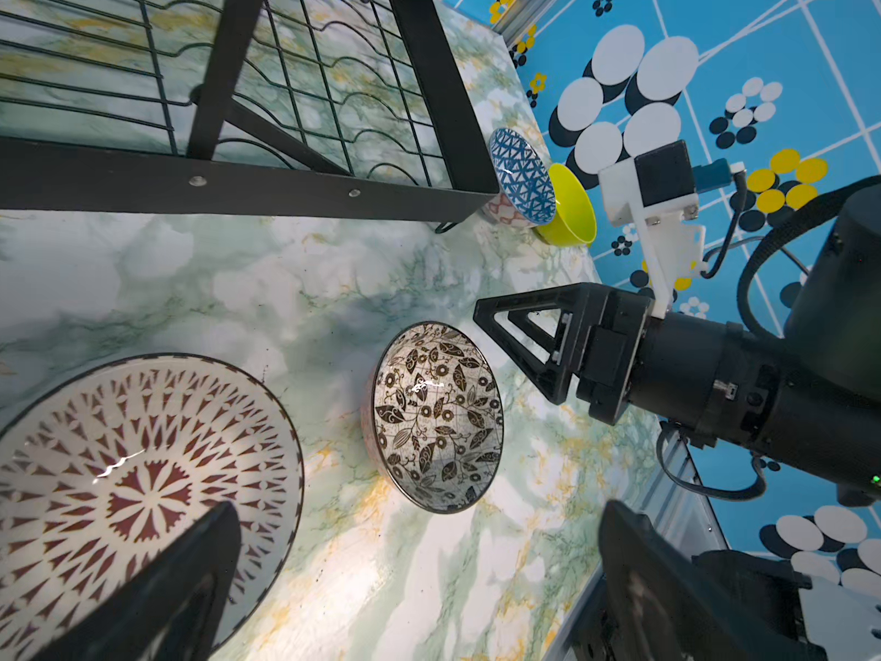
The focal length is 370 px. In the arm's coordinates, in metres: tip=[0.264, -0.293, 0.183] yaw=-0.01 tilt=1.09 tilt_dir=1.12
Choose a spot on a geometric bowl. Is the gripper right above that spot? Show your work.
Geometric bowl: pixel (94, 486)
Going straight down, the gripper lands at: (250, 516)
Offset right in the picture: about -0.065 m
Offset up in the picture: about 0.012 m
Picture right, in the arm's axes = (cos(yaw), sin(yaw)) = (cos(-0.01), sin(-0.01)) = (1.000, -0.010)
Picture up, in the arm's axes = (-sin(yaw), cos(yaw)) = (0.010, 1.000)
Move = offset right * picture right + offset up * picture up = -0.065 * (1.000, -0.010) + 0.012 * (0.010, 1.000) = (-0.065, 0.013) m
Target = tip + move = (0.264, -0.293) + (-0.065, 0.013) = (0.199, -0.280) m
Length of the move = sqrt((-0.065)^2 + 0.013^2) = 0.066 m
Lined up (within 0.02 m)? 0.066 >= 0.02, so no
